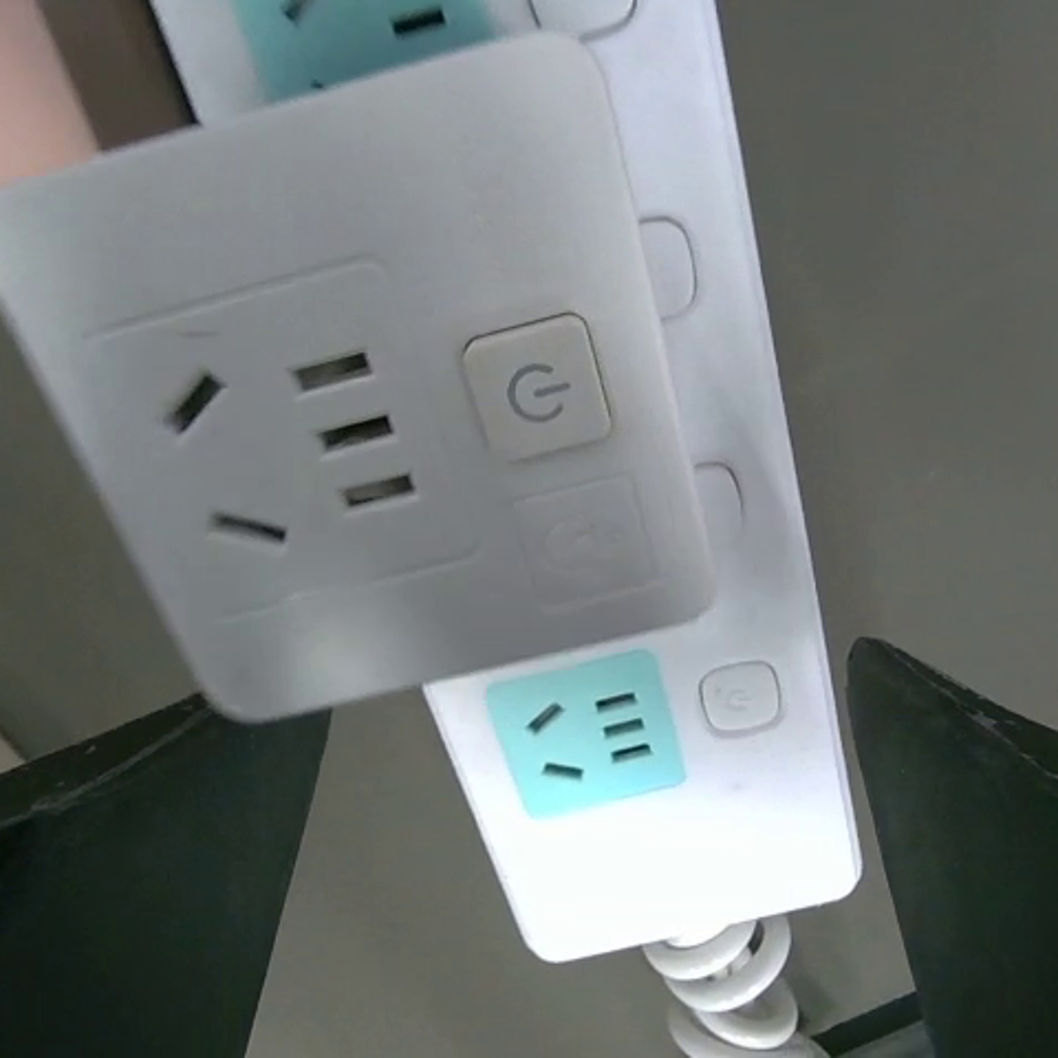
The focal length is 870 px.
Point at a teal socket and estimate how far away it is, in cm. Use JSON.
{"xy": [600, 739], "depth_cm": 17.1}
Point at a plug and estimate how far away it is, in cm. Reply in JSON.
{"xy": [347, 375], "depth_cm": 8.3}
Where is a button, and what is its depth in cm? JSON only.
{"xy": [538, 393], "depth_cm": 8.4}
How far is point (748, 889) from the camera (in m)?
0.190
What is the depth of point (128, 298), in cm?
7.9
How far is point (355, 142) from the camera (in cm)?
7.5
